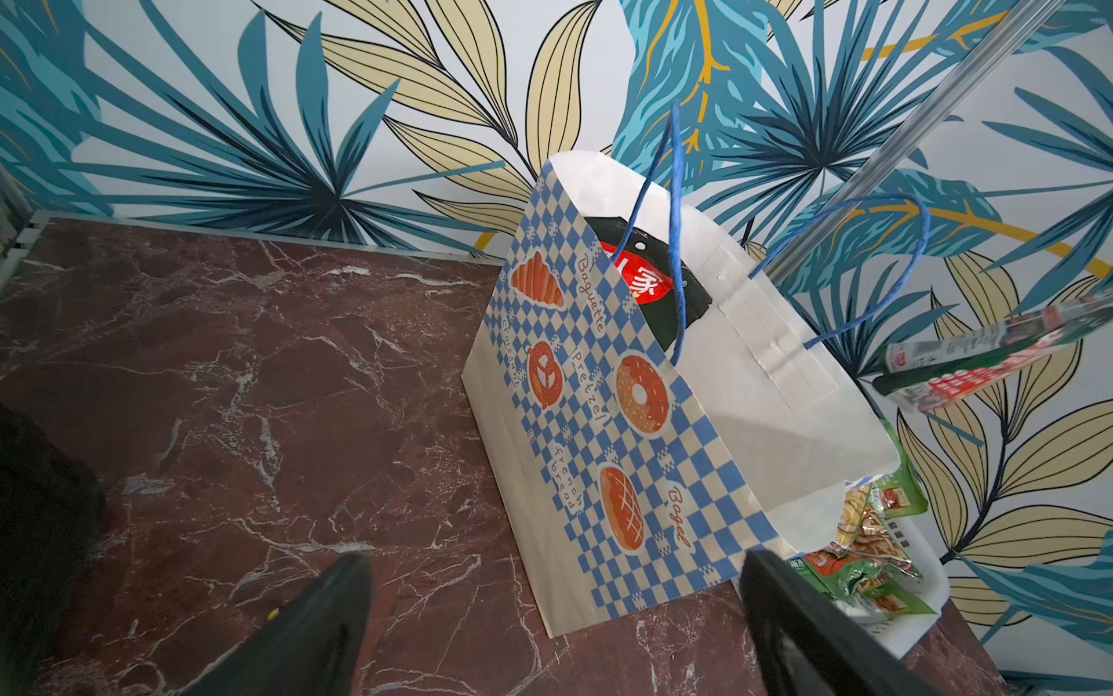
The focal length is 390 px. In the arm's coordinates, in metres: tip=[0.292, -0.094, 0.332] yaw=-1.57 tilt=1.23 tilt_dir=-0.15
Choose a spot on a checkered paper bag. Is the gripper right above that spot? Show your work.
Checkered paper bag: pixel (658, 467)
Where the gripper would land: (401, 671)
Gap right in the image ≈ 0.098 m
Gap up in the image ≈ 0.076 m
Image right, in the arm's axes = (cos(yaw), sin(yaw)) = (cos(-1.57), sin(-1.57)) = (0.001, -1.000)
Image up, in the arm's axes = (-sin(yaw), cos(yaw)) = (1.000, 0.001)
Move = gap right × image right + gap up × image up = 0.098 × (0.001, -1.000) + 0.076 × (1.000, 0.001) = (0.076, -0.098) m
New position = tip + move = (0.292, -0.094) + (0.076, -0.098) = (0.368, -0.192) m
Distance to move = √(0.076² + (-0.098)²) = 0.124 m
Lined up (within 0.02 m)? 0.124 ≥ 0.02, so no
